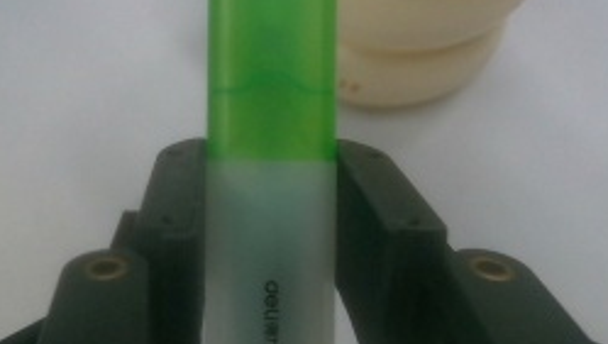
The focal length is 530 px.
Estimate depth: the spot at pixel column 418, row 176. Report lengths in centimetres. 21.0 cm.
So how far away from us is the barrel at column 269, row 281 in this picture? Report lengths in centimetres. 8.0 cm.
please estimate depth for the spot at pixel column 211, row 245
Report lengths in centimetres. 8.1 cm.
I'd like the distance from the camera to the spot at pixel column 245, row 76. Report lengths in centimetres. 7.8 cm.
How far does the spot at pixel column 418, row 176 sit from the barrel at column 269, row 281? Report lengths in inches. 5.5 in.
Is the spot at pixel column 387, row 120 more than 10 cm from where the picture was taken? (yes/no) Yes.
